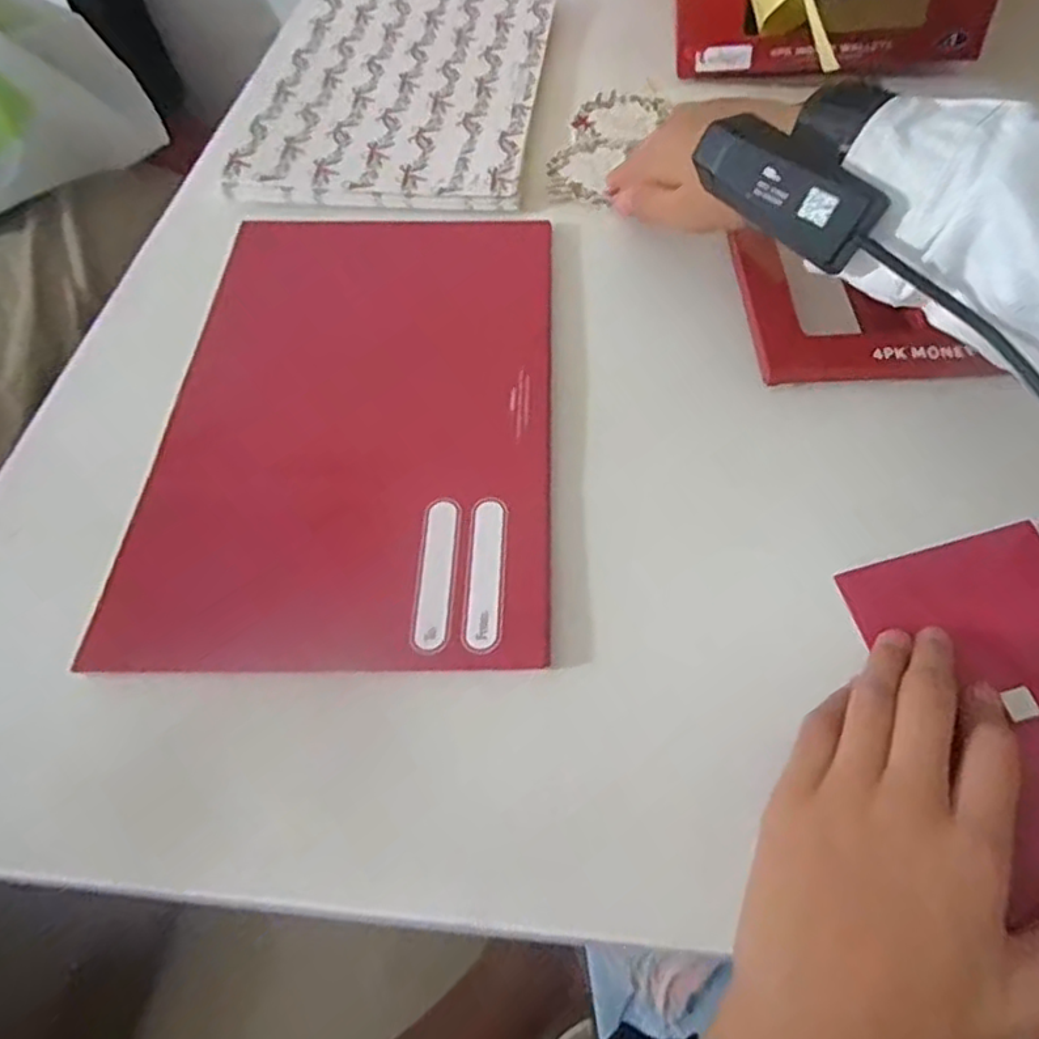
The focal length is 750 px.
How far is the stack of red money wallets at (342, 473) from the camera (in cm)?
35.8
